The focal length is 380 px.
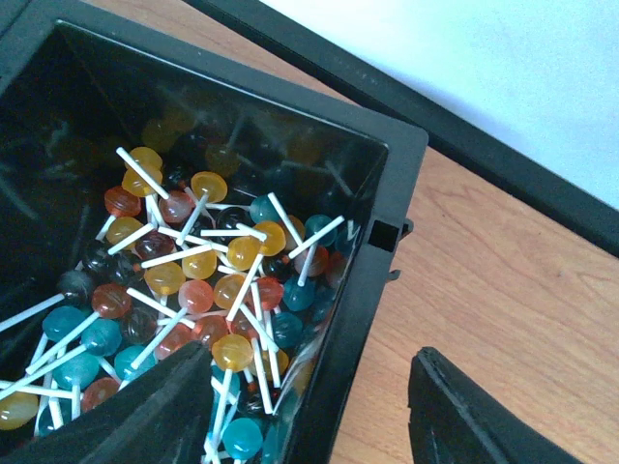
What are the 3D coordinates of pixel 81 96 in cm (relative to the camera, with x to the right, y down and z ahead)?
(-7.6, -4.5, 12.5)

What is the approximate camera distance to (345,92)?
0.214 metres

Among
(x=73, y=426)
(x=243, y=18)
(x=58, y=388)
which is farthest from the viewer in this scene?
(x=243, y=18)

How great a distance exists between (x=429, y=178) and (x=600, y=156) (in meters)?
0.090

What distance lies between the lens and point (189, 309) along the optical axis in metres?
0.148

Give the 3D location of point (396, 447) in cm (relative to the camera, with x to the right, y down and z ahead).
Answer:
(3.6, 8.9, 15.6)

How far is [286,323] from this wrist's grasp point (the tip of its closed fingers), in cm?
5.6

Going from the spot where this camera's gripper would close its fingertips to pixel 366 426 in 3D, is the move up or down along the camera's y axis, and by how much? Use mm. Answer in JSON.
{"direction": "down", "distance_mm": 48}

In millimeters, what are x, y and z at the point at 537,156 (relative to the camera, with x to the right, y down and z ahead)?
(131, -43, 217)

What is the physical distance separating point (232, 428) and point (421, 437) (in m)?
0.082

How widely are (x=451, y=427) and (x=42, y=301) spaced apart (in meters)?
0.149

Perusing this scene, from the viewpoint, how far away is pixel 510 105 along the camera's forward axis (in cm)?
19.9

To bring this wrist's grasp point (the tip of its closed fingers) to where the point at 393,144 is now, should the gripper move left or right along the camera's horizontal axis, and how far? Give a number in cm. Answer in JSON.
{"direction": "right", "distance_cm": 2.3}

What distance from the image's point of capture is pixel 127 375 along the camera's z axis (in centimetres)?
13.8

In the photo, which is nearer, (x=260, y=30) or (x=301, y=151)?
(x=301, y=151)

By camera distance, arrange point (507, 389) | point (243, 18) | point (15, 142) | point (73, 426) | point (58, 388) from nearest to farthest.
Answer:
point (73, 426) → point (15, 142) → point (58, 388) → point (507, 389) → point (243, 18)

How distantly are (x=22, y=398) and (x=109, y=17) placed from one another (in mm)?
134

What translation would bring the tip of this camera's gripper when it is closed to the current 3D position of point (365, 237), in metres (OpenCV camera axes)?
(0.014, -0.032, 0.006)

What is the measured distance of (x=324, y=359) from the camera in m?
0.093

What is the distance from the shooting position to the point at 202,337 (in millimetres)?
144

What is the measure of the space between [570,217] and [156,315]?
0.701ft

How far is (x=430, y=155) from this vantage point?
195 mm

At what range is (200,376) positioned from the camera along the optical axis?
8.7 cm

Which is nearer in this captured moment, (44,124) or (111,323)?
(44,124)

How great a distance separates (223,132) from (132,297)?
0.073 meters

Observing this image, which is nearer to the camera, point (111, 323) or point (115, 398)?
point (115, 398)

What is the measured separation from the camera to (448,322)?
0.172m
